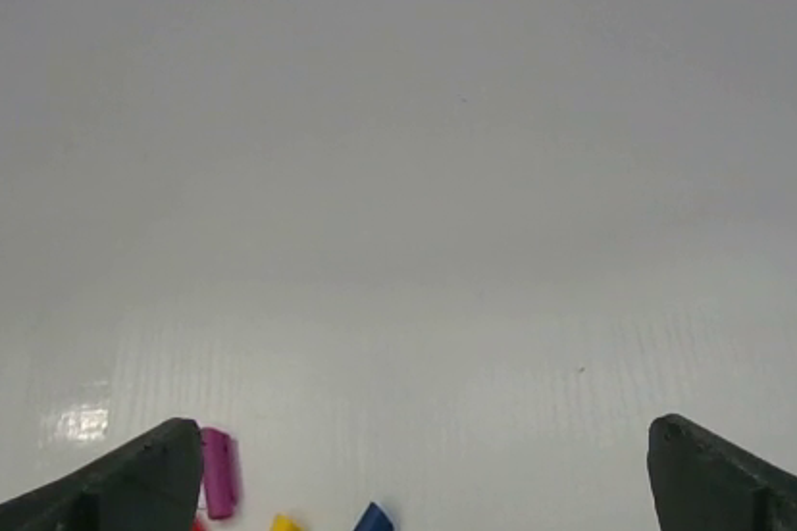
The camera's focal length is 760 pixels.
Query: If horizontal pixel positions are counted from the image's right edge, is the pink cap at [220, 456]'s value larger or smaller than the gripper's?
(A) larger (B) smaller
Result: (A) larger
Query: Suppose you stand behind the camera facing the same way. Which shoulder, left or right, is the pink cap at [220, 456] farther from?
(A) left (B) right
Result: (B) right
